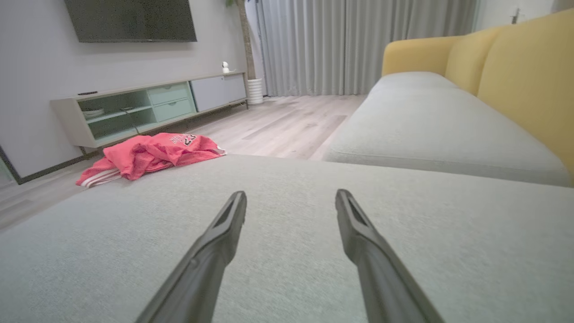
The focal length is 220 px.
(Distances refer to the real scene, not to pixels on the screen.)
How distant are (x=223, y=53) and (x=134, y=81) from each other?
137.4 cm

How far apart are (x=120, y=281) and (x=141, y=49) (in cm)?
262.0

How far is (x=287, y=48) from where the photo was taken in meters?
3.629

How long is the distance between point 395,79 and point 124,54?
2.402 m

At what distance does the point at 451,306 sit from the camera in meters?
0.171

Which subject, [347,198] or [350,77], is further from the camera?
[350,77]

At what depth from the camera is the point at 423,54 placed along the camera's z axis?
2188mm

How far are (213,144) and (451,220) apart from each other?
51.5 cm

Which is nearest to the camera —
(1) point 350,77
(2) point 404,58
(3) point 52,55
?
(3) point 52,55

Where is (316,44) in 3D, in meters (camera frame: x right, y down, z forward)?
(0.453, -2.103, 3.416)

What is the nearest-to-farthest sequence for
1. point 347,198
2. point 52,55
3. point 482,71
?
point 347,198 < point 482,71 < point 52,55

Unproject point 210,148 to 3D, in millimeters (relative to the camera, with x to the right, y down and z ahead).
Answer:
(-193, -78, 559)

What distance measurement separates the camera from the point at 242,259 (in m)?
0.236

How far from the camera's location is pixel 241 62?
11.018 feet

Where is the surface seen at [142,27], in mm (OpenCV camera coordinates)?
(-1341, -1406, 1979)

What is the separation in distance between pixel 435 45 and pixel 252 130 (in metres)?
1.981

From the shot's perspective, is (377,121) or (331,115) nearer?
(377,121)

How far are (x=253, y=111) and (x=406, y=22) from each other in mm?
2328

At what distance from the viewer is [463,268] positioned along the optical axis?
0.199 meters

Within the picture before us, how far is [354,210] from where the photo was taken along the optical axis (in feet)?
0.306

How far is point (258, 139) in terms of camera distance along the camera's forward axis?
6.140ft

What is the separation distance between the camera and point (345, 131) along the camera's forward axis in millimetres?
703

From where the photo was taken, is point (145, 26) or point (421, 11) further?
point (421, 11)
